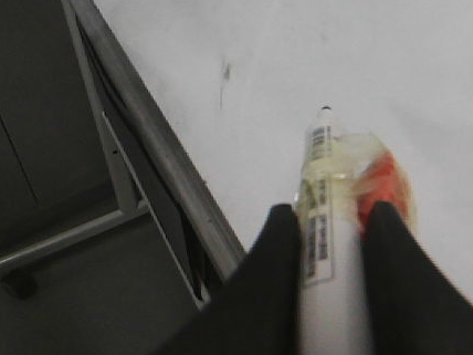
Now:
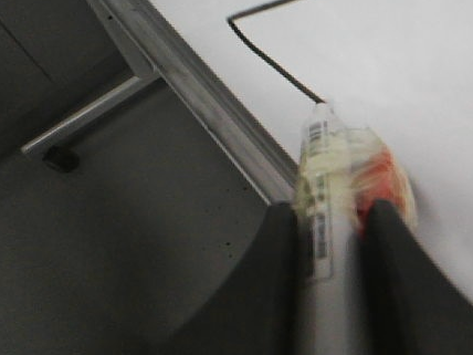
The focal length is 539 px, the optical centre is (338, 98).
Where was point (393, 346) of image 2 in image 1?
on the gripper
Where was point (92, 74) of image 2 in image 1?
[77, 201]
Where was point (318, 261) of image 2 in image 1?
moved
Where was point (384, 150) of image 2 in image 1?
moved
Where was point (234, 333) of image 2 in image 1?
on the gripper
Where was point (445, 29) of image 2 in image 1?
out of view
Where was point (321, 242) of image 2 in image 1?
moved
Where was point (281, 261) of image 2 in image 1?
on the gripper
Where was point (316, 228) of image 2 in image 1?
moved
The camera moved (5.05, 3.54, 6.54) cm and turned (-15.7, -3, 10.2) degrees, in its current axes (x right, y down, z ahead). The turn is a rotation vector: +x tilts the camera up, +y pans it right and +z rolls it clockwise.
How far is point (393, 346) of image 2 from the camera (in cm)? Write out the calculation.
Match in image 1: it moves with the camera, so can't triangulate
Estimated depth ≈ 7.7 cm
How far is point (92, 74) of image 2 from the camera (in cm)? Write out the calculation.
Match in image 1: (77, 201)
Lens distortion: small
Without the rotation = (77, 201) rotated by (15.7, 3, -10.2) degrees = (125, 92)
Shift in x = 125 - 92 = 33 px
Pixels from centre = 125 - 338 = -213 px
Depth = (focal length · move right - pixels from centre · move ahead) / shift = (539 · 5.05 - (-213) · 6.54) / 33 = (2721.95 - (-1393.02)) / 33 = 4114.97 / 33 = 124.7 cm
